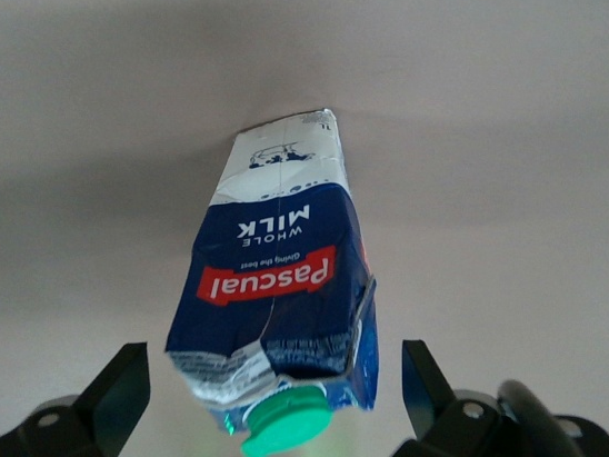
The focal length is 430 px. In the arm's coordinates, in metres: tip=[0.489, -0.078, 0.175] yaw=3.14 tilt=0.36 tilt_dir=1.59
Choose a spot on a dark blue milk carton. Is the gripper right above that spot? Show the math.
Dark blue milk carton: at (272, 339)
Where the gripper would land: (275, 348)
Gap right in the image: about 0.000 m
Gap up in the image: about 0.021 m
Image right, in the arm's axes = (cos(yaw), sin(yaw)) = (cos(3.14), sin(3.14)) = (-1.000, 0.002)
Image up, in the arm's axes = (-sin(yaw), cos(yaw)) = (-0.002, -1.000)
Move = gap right * image right + gap up * image up = 0.000 * (-1.000, 0.002) + 0.021 * (-0.002, -1.000) = (0.000, -0.021) m
New position = tip + move = (0.489, -0.078) + (0.000, -0.021) = (0.489, -0.099) m
Length of the move = sqrt(0.000^2 + (-0.021)^2) = 0.021 m
Lined up (within 0.02 m)? 0.021 >= 0.02, so no
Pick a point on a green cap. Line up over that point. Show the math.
Green cap: at (295, 415)
Where the gripper would land: (275, 348)
Gap right in the image: about 0.007 m
Gap up in the image: about -0.009 m
Image right, in the arm's axes = (cos(yaw), sin(yaw)) = (cos(3.14), sin(3.14)) = (-1.000, 0.002)
Image up, in the arm's axes = (-sin(yaw), cos(yaw)) = (-0.002, -1.000)
Move = gap right * image right + gap up * image up = 0.007 * (-1.000, 0.002) + (-0.009) * (-0.002, -1.000) = (-0.007, 0.009) m
New position = tip + move = (0.489, -0.078) + (-0.007, 0.009) = (0.482, -0.069) m
Length of the move = sqrt((-0.007)^2 + 0.009^2) = 0.011 m
Lined up before the move (within 0.02 m)? 0.011 < 0.02, so yes
